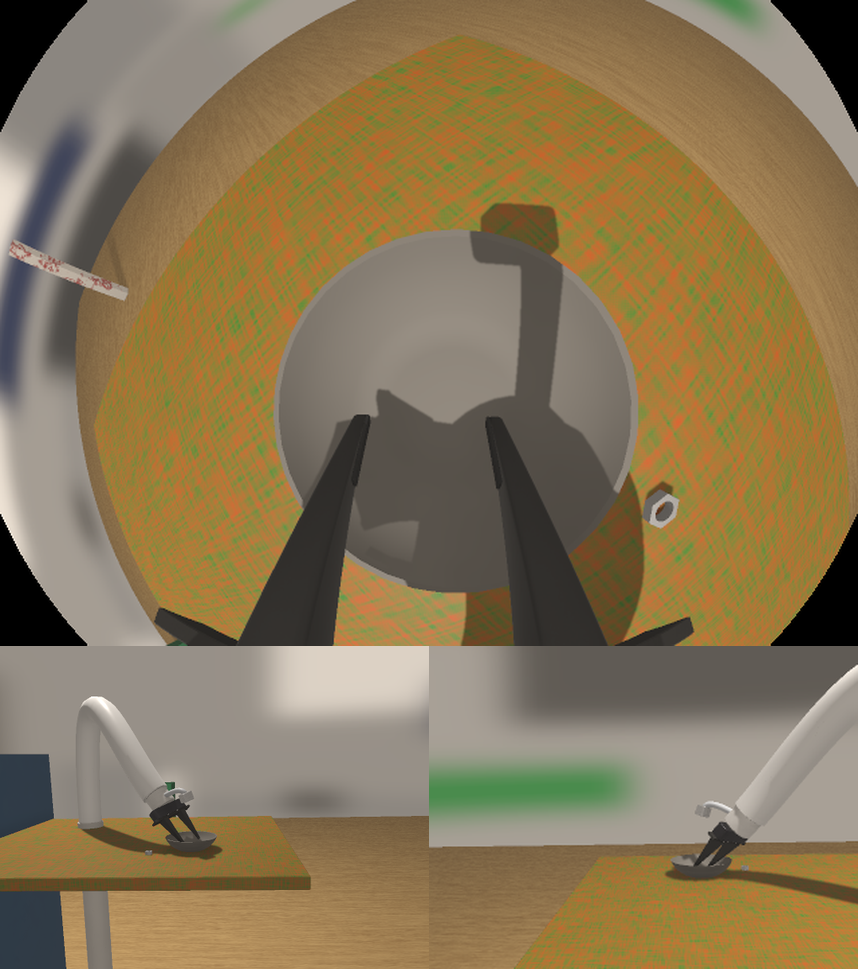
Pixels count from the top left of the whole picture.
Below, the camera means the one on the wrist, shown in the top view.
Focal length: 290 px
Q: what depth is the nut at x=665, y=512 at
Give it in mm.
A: 86 millimetres
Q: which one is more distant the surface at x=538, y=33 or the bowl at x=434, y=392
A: the surface at x=538, y=33
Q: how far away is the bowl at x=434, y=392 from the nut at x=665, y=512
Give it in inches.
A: 5.2 inches
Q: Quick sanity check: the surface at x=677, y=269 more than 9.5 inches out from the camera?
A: no
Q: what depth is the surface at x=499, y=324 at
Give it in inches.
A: 4.8 inches
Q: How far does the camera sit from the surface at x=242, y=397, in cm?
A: 15.4 centimetres
